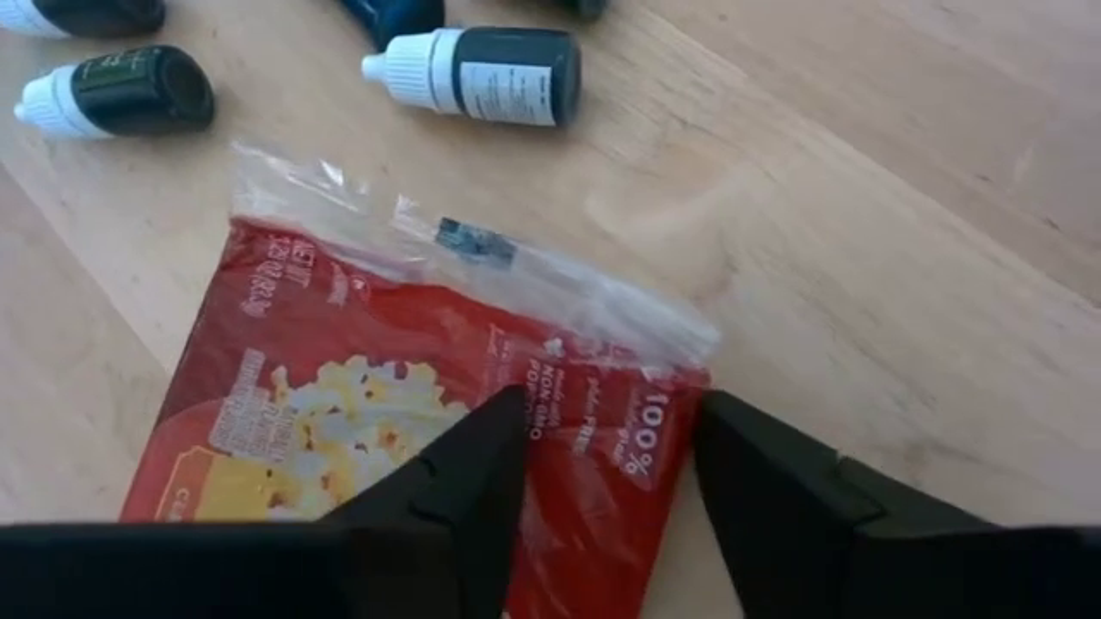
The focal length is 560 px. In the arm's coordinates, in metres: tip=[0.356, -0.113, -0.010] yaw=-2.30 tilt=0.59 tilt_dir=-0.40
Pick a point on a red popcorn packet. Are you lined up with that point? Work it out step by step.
Red popcorn packet: pixel (372, 324)
Spot straight below the gripper: (607, 408)
Error right in the image ≈ -0.038 m
Error up in the image ≈ 0.014 m
Image right, in the arm's axes = (cos(yaw), sin(yaw)) = (cos(-2.30), sin(-2.30)) = (-0.666, -0.746)
Image up, in the arm's axes = (-sin(yaw), cos(yaw)) = (0.746, -0.666)
Move = error right × image right + error up × image up = -0.038 × (-0.666, -0.746) + 0.014 × (0.746, -0.666) = (0.036, 0.019) m
New position = tip + move = (0.356, -0.113) + (0.036, 0.019) = (0.392, -0.094) m
Distance to move = √(0.036² + 0.019²) = 0.041 m
Lined up (within 0.02 m)? 0.041 ≥ 0.02, so no
